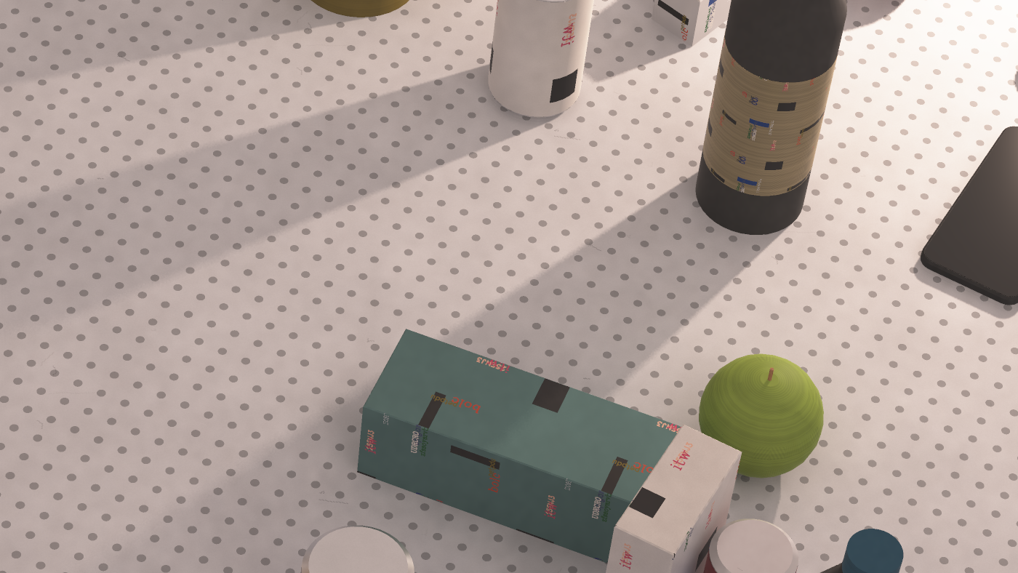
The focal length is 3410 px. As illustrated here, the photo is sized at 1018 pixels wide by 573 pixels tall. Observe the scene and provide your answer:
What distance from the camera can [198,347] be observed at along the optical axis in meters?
2.238

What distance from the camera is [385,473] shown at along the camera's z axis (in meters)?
2.170

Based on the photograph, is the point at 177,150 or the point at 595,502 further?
the point at 177,150

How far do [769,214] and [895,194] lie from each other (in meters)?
0.106

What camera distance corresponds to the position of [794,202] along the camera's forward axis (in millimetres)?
2339

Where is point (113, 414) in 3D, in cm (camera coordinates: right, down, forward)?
(-25.5, 8.2, 219.5)

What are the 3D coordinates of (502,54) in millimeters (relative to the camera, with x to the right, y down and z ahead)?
(-5, -161, 2370)

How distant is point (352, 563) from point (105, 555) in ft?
0.694

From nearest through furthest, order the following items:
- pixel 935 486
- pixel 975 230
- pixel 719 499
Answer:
1. pixel 719 499
2. pixel 935 486
3. pixel 975 230

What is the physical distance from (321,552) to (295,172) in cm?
43.2

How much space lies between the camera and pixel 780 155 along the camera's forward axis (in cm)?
228.9

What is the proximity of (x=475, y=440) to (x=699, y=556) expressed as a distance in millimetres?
176

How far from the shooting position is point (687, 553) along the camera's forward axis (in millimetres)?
1988

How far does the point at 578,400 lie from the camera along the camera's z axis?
2149 millimetres

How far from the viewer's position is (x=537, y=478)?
2.116m

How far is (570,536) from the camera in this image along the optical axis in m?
2.145

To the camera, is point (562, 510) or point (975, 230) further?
point (975, 230)
